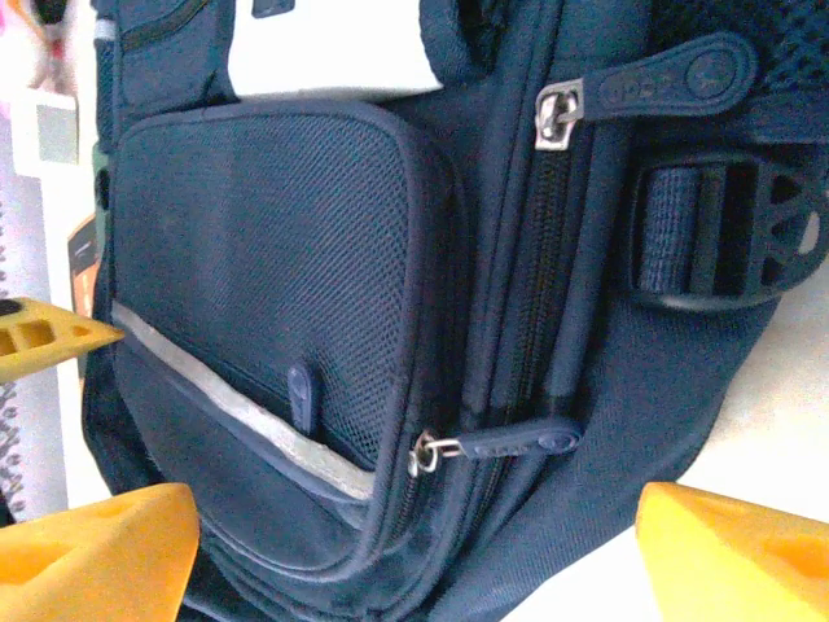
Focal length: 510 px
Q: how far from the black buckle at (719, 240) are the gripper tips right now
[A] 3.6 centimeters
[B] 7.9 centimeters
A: B
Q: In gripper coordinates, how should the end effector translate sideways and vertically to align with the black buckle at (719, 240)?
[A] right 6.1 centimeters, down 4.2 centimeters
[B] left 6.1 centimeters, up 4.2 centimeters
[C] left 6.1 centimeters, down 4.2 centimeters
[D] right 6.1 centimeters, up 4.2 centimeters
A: D
